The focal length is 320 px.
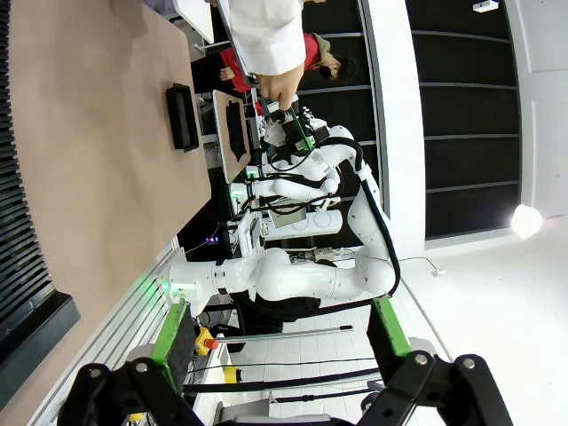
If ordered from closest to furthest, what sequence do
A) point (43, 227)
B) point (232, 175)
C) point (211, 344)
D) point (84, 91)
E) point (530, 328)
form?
point (43, 227)
point (84, 91)
point (211, 344)
point (232, 175)
point (530, 328)

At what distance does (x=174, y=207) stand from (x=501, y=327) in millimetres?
3868

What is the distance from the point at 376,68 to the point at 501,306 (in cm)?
366.5

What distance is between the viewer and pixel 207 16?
1277mm

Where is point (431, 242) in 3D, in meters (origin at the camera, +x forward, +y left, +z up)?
(5.055, -2.515, -0.421)

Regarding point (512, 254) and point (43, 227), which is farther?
point (512, 254)

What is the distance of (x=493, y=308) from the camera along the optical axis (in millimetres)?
3366

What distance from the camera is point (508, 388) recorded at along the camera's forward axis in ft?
7.439

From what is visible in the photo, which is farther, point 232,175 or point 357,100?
point 357,100

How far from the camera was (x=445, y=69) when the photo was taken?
4.190 m

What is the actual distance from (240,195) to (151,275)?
1.282 m

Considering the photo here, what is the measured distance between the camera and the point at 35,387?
9.40 inches

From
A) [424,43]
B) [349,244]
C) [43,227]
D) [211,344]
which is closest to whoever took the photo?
[43,227]

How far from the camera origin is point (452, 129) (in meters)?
4.496

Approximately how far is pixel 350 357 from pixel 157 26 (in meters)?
3.462

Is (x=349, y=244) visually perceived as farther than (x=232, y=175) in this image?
Yes

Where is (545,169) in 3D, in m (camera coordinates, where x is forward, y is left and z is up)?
(3.962, -4.274, 0.782)

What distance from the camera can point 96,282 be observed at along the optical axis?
0.412 metres

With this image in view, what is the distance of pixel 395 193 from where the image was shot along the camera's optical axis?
4685 mm

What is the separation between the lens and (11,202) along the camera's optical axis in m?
0.240

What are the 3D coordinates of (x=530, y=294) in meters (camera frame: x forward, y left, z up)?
(3.376, -3.362, -1.039)

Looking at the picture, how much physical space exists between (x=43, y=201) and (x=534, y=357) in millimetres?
3998

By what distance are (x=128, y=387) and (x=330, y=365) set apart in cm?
348.0
